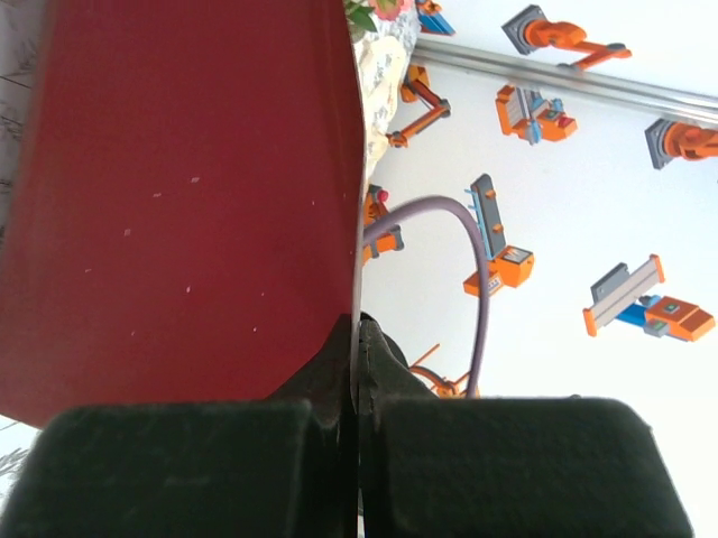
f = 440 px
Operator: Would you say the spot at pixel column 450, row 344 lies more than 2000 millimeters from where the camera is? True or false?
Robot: False.
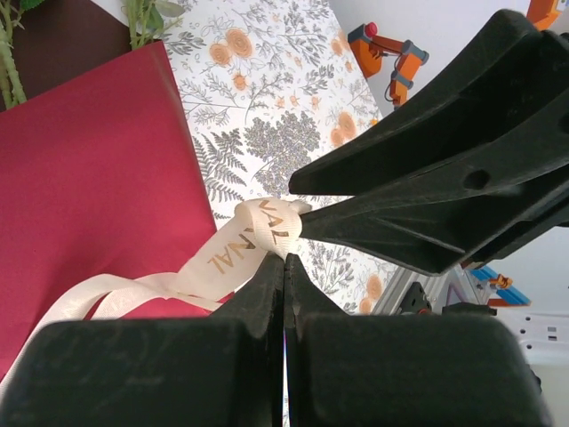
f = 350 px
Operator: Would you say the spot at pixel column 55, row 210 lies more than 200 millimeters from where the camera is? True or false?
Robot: True.
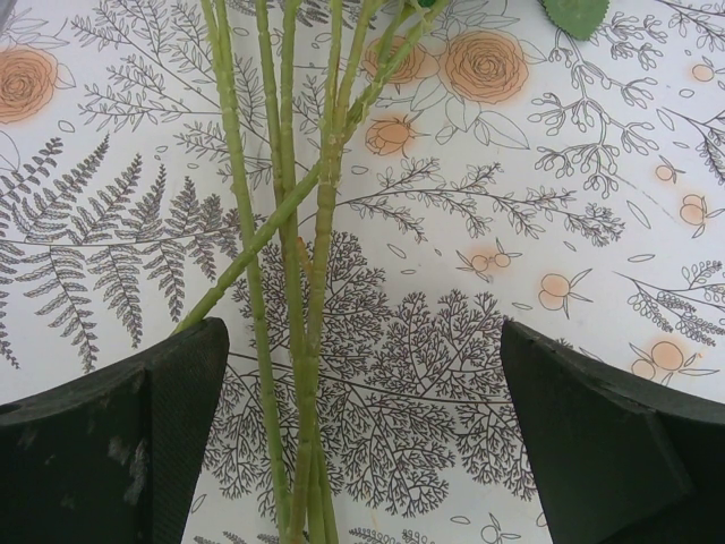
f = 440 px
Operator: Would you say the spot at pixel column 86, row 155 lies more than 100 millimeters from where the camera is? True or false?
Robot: True.
